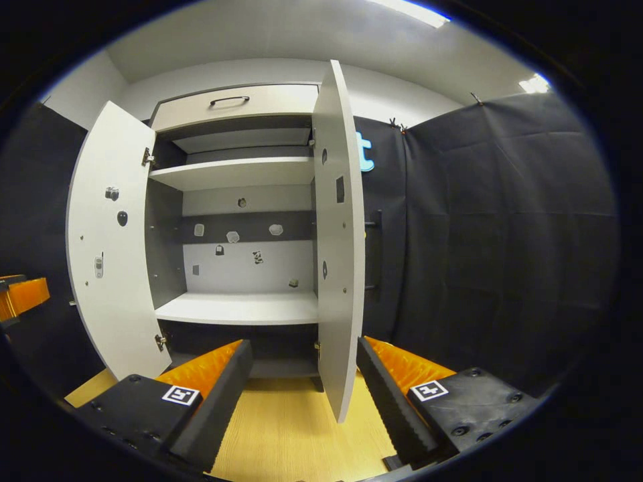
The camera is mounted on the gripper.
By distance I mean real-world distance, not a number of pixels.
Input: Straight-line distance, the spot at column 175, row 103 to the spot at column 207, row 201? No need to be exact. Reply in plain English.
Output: Close to 0.44 metres.
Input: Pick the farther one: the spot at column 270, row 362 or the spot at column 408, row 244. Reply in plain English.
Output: The spot at column 408, row 244 is deeper.
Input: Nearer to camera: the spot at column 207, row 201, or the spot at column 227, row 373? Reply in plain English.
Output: The spot at column 227, row 373 is nearer.
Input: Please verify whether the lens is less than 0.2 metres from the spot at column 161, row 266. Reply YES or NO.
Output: NO.
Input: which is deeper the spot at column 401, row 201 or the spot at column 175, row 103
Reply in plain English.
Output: The spot at column 401, row 201, I'd say.
